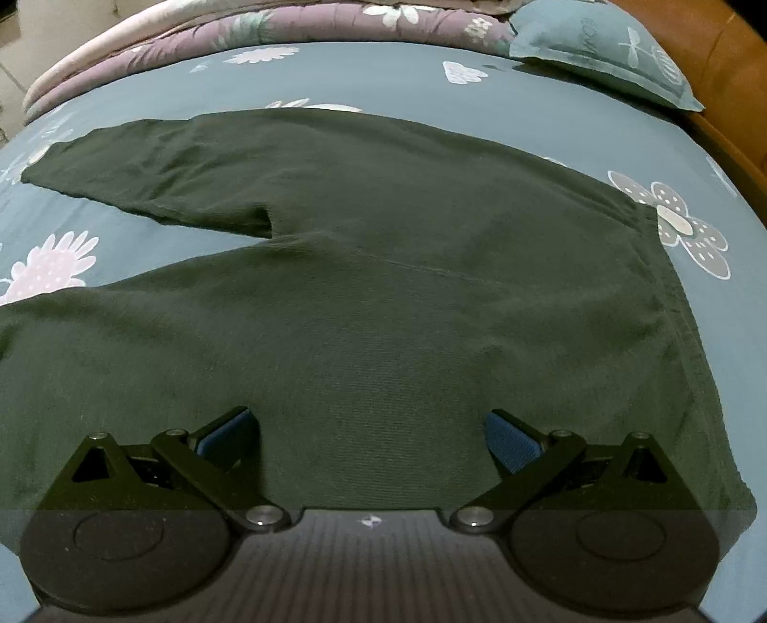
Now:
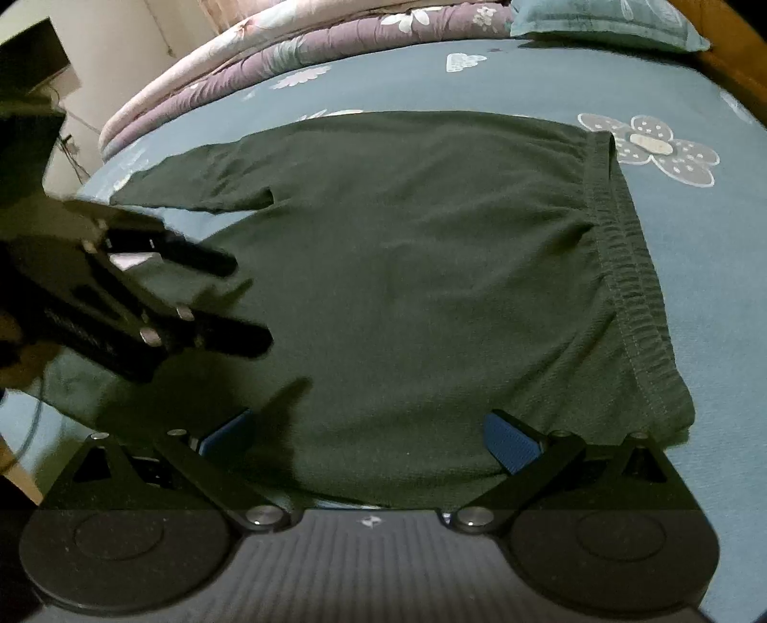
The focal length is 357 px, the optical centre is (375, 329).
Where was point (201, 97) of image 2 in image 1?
[141, 63]
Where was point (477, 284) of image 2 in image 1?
[593, 411]
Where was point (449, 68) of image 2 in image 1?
[451, 79]
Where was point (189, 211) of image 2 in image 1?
[121, 210]
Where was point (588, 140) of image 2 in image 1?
[638, 213]
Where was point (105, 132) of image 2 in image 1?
[31, 91]
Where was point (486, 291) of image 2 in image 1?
[602, 420]
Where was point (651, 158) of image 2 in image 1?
[679, 240]
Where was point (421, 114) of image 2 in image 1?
[446, 134]
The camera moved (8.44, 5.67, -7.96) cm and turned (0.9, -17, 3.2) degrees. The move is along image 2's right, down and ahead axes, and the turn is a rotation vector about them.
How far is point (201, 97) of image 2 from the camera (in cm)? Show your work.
Same point in image 1: (141, 63)
Lens distortion: too large to triangulate
Estimated depth ≈ 85.6 cm
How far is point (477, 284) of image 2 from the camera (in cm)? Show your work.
Same point in image 1: (593, 411)
Lens distortion: too large to triangulate
Estimated depth ≈ 18.2 cm
